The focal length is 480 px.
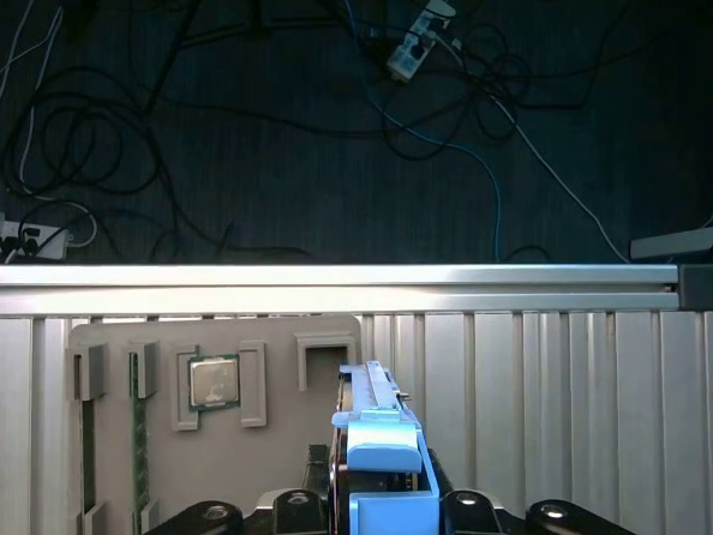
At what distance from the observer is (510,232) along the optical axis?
1.236 meters

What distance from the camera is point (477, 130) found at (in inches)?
49.05

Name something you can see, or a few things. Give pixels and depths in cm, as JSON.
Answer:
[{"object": "grey parts tray", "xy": [281, 361], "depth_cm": 34.1}, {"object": "processor chip", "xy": [213, 380], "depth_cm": 32.9}]

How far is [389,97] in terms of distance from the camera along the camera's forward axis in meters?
1.226

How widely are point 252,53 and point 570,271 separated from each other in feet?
3.481

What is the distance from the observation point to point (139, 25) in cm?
116.2

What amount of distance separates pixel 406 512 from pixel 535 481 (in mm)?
310

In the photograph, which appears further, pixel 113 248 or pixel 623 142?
pixel 623 142

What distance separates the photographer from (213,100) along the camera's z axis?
1172 millimetres

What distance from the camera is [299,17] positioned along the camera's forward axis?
3.952 ft

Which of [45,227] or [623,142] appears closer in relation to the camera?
[45,227]

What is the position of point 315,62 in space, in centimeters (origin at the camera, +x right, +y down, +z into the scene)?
(-10.4, -51.5, 120.6)

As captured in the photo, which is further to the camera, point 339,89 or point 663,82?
point 663,82

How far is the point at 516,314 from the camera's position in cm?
37.7

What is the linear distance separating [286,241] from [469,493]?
108.3 centimetres

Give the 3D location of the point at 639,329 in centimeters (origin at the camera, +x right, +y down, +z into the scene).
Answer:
(23.1, 5.1, 38.6)

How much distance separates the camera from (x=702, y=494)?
0.383m

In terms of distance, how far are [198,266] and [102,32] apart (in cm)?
110.7
